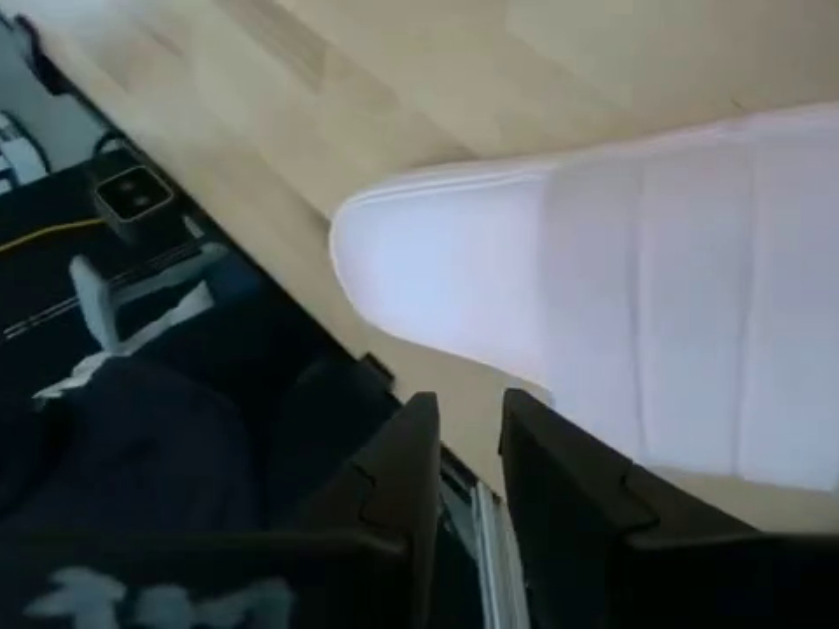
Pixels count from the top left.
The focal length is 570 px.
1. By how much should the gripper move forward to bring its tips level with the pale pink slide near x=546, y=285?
3.5 inches
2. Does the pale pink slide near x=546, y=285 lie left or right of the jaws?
right
